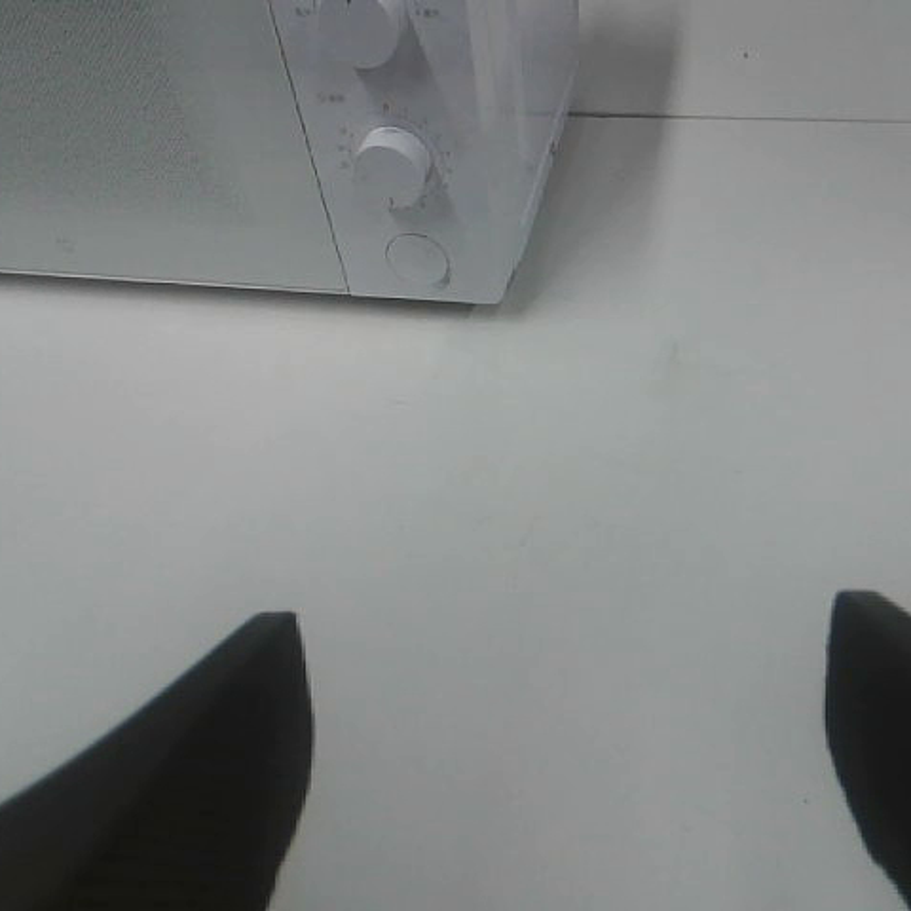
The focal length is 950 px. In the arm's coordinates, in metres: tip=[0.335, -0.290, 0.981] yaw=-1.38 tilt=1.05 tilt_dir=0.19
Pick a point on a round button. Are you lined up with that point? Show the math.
Round button: at (420, 264)
Going straight down, the gripper lands: below the picture
Gap right in the picture ≈ -0.063 m
Gap up in the picture ≈ 0.345 m
Picture right, in the arm's axes = (cos(yaw), sin(yaw)) = (cos(-1.38), sin(-1.38)) = (0.190, -0.982)
Picture up, in the arm's axes = (-sin(yaw), cos(yaw)) = (0.982, 0.190)
Move = gap right × picture right + gap up × picture up = -0.063 × (0.190, -0.982) + 0.345 × (0.982, 0.190) = (0.327, 0.127) m
Target = tip + move = (0.335, -0.290) + (0.327, 0.127) = (0.662, -0.163) m
Length of the move = √(0.327² + 0.127²) = 0.351 m
Lined up (within 0.02 m)? 0.351 ≥ 0.02, so no
